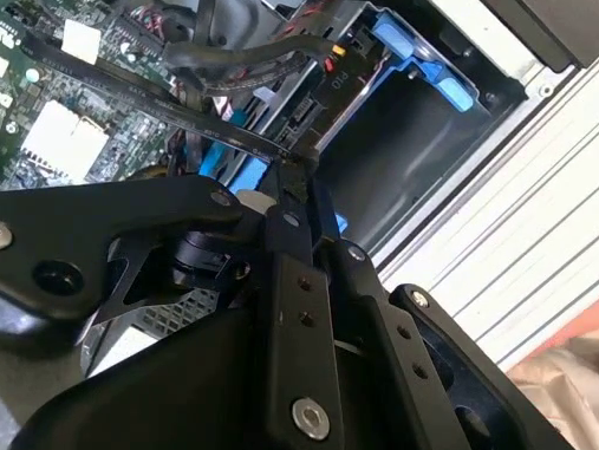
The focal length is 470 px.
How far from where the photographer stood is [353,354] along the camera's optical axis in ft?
0.30

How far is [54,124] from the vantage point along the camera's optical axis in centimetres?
29.8

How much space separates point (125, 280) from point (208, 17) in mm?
162

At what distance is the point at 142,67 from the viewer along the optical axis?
0.965 ft

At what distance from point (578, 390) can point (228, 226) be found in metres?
0.68

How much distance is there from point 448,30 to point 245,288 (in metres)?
0.12

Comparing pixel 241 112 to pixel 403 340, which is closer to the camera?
pixel 403 340

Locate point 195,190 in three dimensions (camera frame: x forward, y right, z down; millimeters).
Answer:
(107, -24, -8)

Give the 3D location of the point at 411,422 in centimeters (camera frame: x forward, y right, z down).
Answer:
(7.2, 1.7, 3.0)

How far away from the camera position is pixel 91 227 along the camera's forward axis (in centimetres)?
7.9

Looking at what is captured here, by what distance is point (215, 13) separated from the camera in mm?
293

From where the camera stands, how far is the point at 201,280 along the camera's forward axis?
10.7 centimetres

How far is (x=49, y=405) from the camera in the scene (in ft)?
0.19

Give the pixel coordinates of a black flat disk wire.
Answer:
(200, 122)

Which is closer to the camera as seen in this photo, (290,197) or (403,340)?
(403,340)

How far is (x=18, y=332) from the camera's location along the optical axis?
0.207 ft

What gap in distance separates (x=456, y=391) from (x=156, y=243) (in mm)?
73

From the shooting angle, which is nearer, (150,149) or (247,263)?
(247,263)
